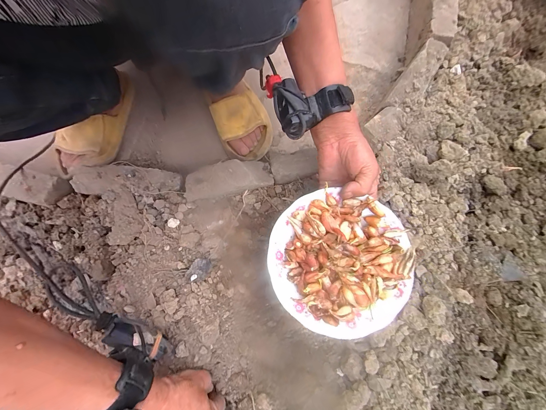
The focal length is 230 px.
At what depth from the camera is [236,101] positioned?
17.30 inches

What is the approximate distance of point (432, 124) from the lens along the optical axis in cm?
42.6

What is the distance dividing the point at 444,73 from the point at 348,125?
33.7cm

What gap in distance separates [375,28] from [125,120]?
0.618 m

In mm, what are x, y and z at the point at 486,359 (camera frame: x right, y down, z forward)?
(305, 221, 331)

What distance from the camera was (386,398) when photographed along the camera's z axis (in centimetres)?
30.1

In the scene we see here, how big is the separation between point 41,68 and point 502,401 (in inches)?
27.33

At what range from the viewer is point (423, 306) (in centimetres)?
32.7

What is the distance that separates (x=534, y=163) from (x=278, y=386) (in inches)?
23.02

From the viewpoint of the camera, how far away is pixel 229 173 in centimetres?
37.1

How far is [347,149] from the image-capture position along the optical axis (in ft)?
0.949

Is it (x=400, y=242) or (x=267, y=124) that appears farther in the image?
(x=267, y=124)

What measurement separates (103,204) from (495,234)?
2.113ft

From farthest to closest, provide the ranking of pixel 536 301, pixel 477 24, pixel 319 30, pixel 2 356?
pixel 477 24 > pixel 536 301 > pixel 319 30 > pixel 2 356

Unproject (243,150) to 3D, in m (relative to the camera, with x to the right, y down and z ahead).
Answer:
(-0.059, -0.108, 0.458)

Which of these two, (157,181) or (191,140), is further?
(191,140)

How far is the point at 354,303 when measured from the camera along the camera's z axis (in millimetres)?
271

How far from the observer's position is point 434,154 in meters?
0.416

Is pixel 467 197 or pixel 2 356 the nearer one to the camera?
pixel 2 356

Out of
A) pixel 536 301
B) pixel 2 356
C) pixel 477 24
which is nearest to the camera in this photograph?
pixel 2 356

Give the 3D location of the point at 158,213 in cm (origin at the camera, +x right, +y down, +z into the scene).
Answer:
(-18.5, 1.3, 37.3)

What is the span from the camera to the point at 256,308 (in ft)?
1.209

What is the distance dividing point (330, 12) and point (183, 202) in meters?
0.326
